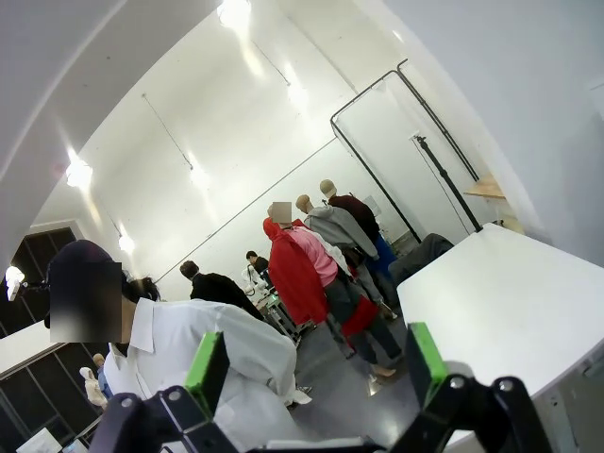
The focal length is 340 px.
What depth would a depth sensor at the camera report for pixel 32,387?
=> 4.85 m.
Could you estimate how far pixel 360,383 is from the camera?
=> 2.57 m.
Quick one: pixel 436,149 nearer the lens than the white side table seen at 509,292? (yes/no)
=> No.
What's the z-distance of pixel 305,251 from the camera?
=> 2.55 m.
